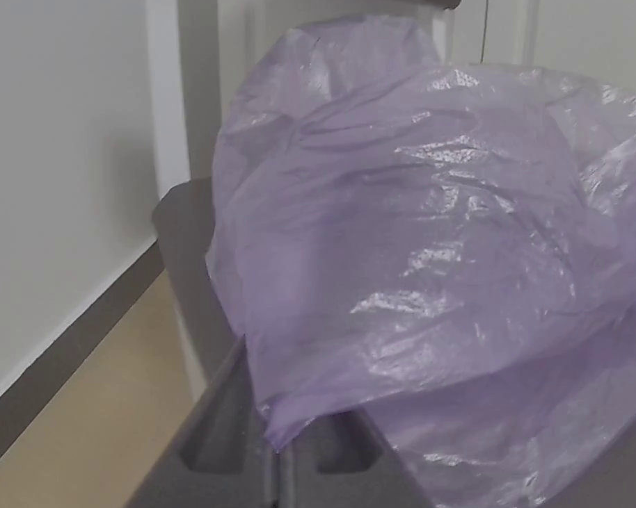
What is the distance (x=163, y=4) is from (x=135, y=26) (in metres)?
0.469

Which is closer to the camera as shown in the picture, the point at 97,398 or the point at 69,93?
the point at 69,93

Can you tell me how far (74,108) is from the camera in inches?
18.47

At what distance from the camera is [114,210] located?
634 mm

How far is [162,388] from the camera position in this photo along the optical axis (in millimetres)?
598

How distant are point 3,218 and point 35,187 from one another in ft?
0.229

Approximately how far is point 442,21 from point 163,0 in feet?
1.127

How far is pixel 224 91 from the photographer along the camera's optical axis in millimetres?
526

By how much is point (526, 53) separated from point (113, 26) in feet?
2.259

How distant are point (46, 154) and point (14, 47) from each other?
0.556 feet

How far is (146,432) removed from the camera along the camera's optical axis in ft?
1.731

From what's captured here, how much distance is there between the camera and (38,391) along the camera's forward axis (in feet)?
1.635

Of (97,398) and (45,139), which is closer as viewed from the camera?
(45,139)

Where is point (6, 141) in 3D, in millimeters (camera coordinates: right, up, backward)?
(-420, 126, -364)

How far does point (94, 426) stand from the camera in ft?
1.688

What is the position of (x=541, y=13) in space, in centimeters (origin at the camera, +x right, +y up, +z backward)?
(32.5, 30.6, -38.4)

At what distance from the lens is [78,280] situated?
57.4 cm

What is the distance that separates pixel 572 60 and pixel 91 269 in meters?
0.865

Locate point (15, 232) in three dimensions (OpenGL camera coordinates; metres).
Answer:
(-0.429, 0.004, -0.419)

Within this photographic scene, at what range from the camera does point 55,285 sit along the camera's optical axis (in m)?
0.518
